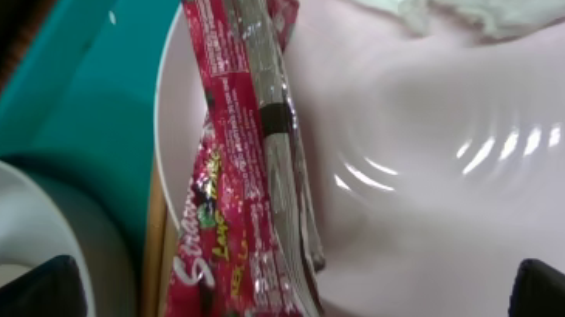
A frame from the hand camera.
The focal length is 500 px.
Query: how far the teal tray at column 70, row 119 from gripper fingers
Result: 6.7 inches
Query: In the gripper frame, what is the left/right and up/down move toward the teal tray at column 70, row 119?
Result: left by 4.1 inches and down by 1.2 inches
